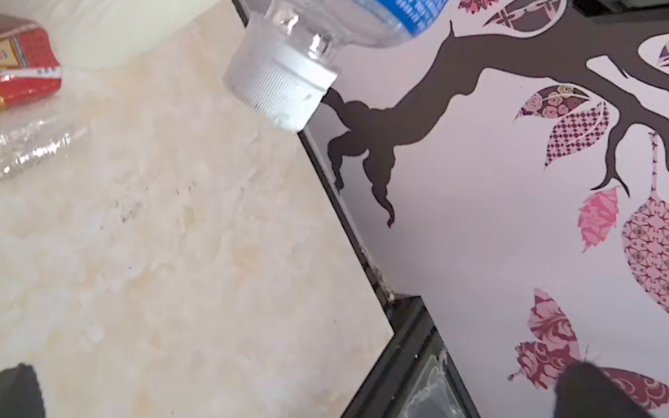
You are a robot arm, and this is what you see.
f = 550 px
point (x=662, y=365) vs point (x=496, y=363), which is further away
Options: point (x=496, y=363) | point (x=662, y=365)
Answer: point (x=496, y=363)
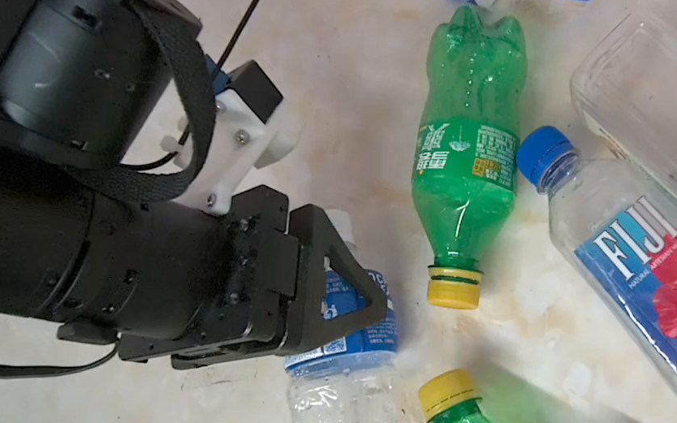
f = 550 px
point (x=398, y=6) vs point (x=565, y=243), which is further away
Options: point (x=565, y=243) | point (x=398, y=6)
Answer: point (x=398, y=6)
